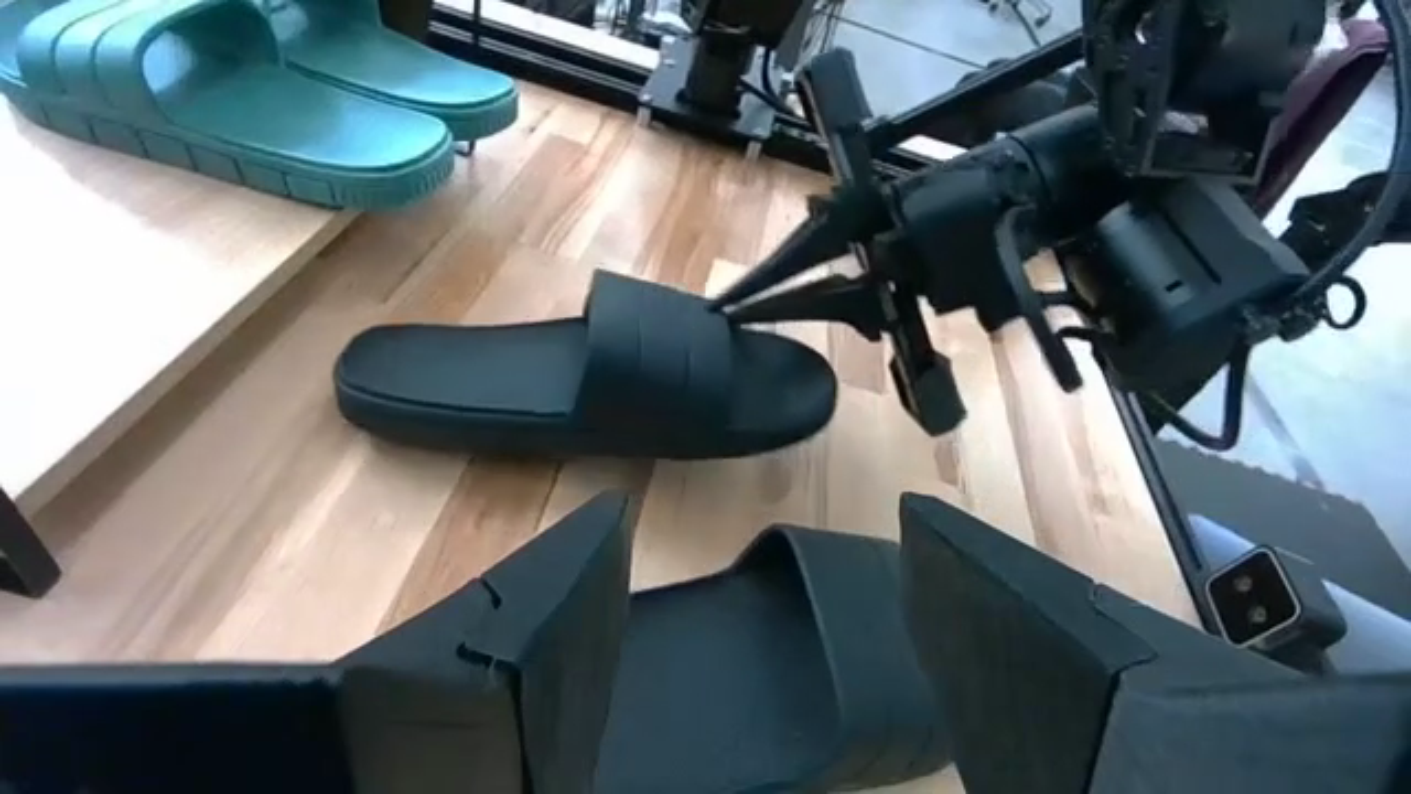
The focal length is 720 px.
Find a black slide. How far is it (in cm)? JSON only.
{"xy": [633, 382], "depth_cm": 33.4}
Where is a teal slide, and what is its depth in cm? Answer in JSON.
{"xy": [155, 78], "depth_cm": 38.0}
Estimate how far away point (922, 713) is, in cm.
27.0
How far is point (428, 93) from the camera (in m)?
0.460
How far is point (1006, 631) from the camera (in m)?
0.071
